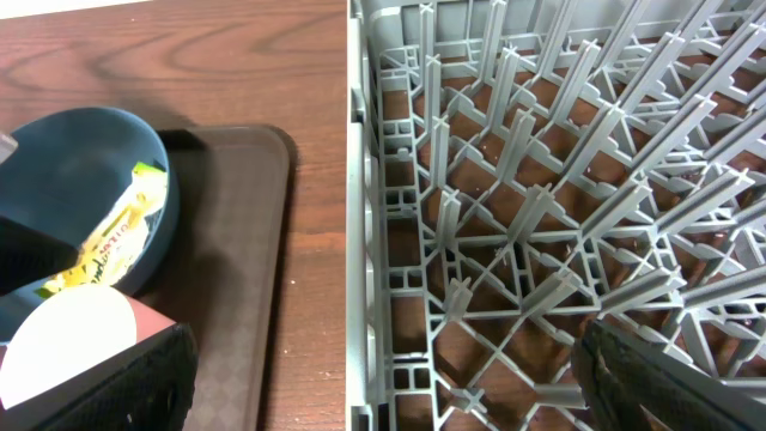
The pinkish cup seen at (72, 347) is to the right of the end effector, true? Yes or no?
No.

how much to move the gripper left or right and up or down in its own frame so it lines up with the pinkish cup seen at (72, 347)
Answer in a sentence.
The gripper should go 17.1 cm to the left and 8.5 cm down.

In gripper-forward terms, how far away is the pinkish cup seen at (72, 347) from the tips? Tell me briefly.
Estimated 9.1 cm.

